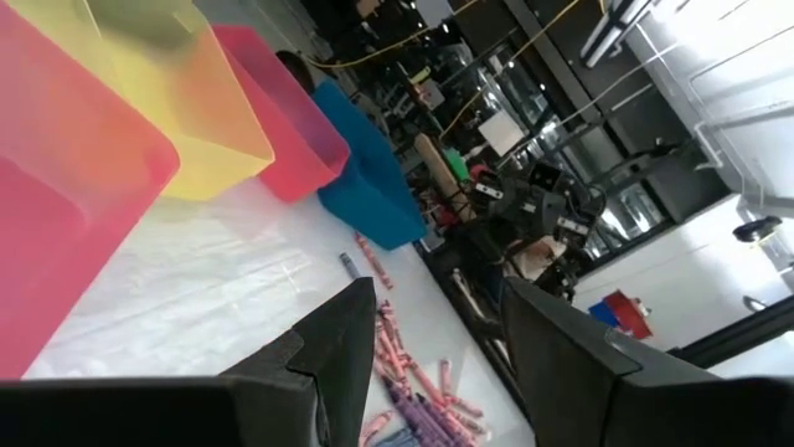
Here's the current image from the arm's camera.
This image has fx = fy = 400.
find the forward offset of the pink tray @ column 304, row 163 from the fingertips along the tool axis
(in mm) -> About 337 millimetres.
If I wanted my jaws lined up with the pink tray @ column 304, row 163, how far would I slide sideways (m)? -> Left 0.116 metres.
